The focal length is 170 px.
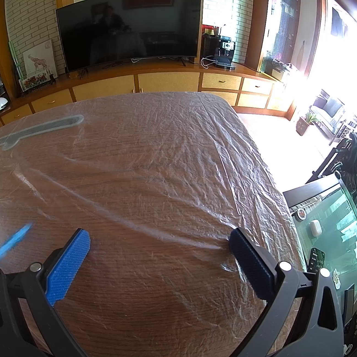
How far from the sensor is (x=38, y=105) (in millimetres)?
1048

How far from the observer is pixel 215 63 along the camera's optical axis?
136.4 cm

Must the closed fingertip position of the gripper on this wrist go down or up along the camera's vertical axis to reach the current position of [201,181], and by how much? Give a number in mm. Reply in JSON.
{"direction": "up", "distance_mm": 39}

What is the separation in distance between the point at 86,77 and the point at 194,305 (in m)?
1.64

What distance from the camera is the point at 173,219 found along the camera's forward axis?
12.1 centimetres

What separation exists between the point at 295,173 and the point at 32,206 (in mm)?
1654

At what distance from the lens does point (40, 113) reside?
8.37 inches

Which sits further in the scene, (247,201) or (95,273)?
(247,201)

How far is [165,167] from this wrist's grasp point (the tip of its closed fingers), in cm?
5.6

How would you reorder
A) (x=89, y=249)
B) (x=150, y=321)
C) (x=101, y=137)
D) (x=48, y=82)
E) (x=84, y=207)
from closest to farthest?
(x=150, y=321) → (x=89, y=249) → (x=84, y=207) → (x=101, y=137) → (x=48, y=82)

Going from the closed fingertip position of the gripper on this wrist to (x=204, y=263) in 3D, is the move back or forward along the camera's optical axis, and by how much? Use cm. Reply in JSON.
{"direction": "back", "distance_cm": 2.4}

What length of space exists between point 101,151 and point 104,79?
1353 mm

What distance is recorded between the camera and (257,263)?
72 millimetres

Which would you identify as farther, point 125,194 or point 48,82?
point 48,82

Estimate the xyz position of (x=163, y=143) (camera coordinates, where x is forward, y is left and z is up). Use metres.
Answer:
(0.170, 0.015, 0.036)

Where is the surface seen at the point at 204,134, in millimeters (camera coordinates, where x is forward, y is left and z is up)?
(186, -30, 50)

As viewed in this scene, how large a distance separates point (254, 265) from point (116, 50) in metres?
1.68

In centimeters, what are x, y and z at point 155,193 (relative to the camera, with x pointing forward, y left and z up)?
(13.3, 1.8, -1.2)

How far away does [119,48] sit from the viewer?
1.11m

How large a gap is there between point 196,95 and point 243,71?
1.72 m

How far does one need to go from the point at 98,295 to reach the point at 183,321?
57 millimetres

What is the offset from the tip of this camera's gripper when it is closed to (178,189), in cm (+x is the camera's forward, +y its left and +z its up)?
(1.1, -1.2, 3.3)

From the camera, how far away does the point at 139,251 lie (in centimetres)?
10.4

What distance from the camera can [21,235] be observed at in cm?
8.9

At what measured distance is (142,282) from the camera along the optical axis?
91mm

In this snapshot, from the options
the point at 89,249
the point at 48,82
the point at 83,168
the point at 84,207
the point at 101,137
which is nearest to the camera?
the point at 89,249

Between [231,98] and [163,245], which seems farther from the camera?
[231,98]
